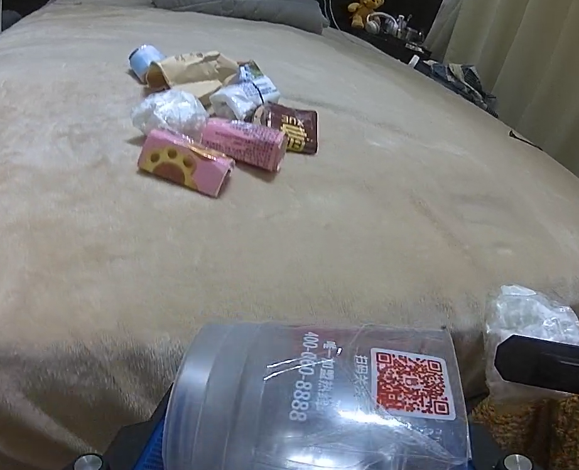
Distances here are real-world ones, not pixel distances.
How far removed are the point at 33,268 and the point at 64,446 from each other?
96mm

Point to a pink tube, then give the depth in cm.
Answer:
(244, 142), 28.2 cm

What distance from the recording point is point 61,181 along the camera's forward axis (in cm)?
21.8

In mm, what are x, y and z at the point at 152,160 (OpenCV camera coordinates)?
(-90, -51, 242)

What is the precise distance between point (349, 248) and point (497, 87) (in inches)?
73.05

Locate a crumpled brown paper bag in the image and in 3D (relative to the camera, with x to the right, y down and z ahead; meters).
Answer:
[189,68], at (-0.097, -0.166, 0.349)

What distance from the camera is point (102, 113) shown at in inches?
12.29

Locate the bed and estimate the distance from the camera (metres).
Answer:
(367, 223), 0.289 metres

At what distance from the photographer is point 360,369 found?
0.08 m

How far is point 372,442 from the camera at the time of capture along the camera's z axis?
70 millimetres

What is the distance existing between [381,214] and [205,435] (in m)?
0.26

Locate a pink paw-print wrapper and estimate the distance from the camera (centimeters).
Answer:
[184,172], 24.2 centimeters

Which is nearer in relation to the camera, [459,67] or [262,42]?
[262,42]

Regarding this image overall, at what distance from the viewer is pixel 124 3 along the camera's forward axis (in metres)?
1.17

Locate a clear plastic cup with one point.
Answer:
(322,438)

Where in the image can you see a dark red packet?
[294,135]

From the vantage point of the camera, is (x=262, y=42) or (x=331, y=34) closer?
(x=262, y=42)

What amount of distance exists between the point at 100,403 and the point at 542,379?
193 mm

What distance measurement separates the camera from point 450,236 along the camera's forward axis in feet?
1.05

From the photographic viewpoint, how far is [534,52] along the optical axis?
140.9 cm

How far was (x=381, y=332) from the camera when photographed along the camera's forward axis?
0.316 feet

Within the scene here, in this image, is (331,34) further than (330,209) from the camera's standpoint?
Yes

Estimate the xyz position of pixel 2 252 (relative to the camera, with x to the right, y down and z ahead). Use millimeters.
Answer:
(-151, 3, 163)
